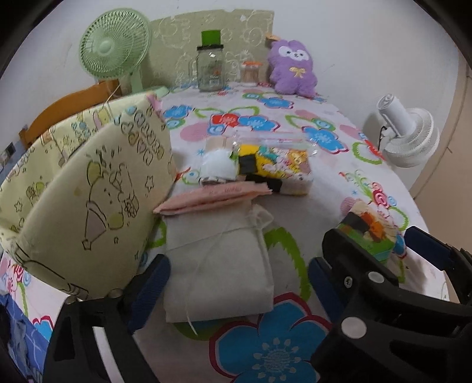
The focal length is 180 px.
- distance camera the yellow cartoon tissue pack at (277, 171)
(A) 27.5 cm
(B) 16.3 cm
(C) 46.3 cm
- B
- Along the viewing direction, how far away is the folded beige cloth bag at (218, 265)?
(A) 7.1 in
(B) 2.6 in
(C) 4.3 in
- C
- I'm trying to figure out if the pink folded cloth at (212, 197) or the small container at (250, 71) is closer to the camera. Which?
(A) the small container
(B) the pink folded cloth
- B
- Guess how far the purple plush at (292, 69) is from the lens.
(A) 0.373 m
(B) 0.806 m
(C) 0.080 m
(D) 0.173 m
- A
